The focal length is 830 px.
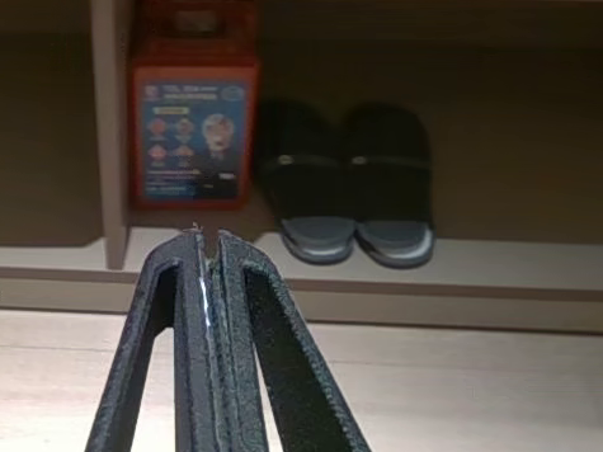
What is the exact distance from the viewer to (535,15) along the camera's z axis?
1308mm

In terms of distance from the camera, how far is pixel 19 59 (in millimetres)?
1192

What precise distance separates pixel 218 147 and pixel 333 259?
0.591ft

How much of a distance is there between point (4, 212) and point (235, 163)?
285 millimetres

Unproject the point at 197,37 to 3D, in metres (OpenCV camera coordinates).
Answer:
(-0.118, -0.207, 0.922)

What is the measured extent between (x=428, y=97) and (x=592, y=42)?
301 millimetres

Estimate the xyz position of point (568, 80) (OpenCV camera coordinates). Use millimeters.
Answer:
(365, -202, 1289)

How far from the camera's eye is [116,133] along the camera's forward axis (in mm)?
790

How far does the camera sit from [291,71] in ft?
4.044

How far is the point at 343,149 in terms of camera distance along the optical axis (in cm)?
107.3

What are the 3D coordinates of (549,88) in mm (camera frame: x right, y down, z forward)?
(336, -190, 1273)

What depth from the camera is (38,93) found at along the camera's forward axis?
114.0cm

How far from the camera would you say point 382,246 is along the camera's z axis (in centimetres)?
96.0

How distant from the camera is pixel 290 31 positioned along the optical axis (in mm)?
1291

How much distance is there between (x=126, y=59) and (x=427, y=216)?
395mm

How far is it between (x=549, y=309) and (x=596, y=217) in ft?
0.481

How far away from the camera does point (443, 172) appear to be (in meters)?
1.109
